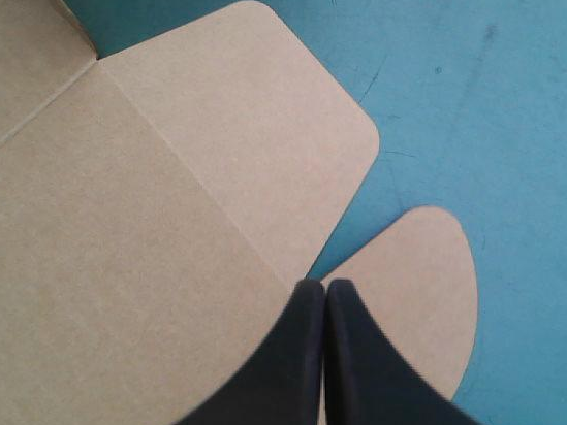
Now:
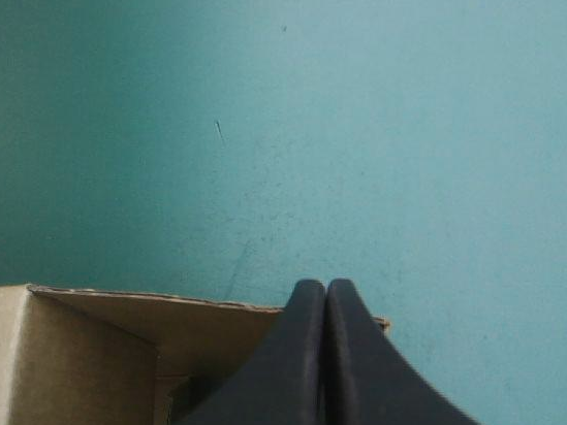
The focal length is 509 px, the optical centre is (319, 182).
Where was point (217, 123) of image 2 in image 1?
out of view
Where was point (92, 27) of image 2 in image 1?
out of view
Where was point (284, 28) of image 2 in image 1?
out of view
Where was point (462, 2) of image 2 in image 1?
out of view
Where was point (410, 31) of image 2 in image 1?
out of view
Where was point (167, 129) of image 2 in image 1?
out of view
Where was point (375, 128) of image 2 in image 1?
out of view
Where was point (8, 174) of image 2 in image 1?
out of view
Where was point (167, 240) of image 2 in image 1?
out of view
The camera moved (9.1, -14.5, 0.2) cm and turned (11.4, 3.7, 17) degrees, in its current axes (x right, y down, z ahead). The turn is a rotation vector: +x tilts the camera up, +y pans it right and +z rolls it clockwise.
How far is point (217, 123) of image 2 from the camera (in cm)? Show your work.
In image 1: out of view, so can't triangulate
Estimated depth ≈ 36.6 cm
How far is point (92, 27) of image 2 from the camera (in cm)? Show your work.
In image 1: out of view, so can't triangulate
Estimated depth ≈ 39.2 cm
